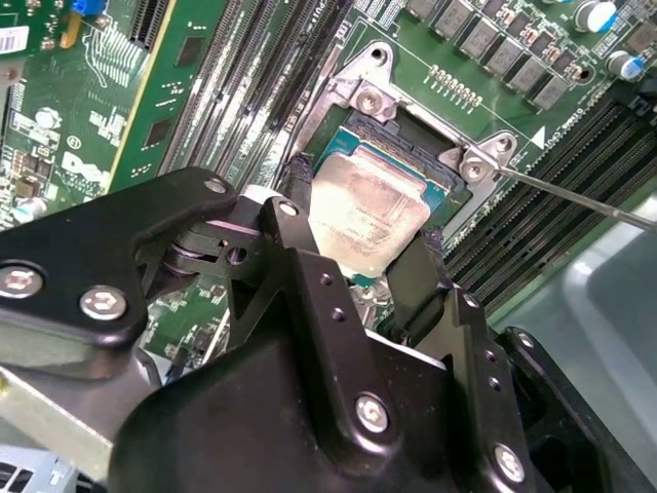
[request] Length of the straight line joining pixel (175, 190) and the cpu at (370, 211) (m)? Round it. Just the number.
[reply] 0.07
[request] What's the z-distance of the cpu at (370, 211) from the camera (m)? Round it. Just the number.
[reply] 0.14
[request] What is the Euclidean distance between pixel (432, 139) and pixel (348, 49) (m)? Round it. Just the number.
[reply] 0.04
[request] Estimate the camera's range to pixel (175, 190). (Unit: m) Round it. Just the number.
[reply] 0.09
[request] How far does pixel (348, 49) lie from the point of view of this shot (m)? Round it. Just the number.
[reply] 0.13
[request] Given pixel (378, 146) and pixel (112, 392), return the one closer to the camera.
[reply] pixel (112, 392)
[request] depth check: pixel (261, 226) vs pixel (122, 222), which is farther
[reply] pixel (261, 226)
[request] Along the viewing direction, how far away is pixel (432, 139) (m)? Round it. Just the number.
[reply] 0.15
